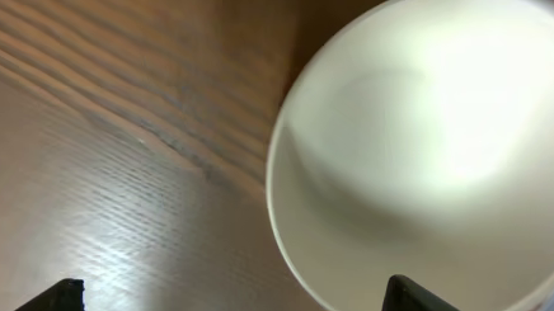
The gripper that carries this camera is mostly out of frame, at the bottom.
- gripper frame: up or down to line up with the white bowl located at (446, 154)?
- Down.
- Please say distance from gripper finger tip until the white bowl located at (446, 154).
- 216mm.
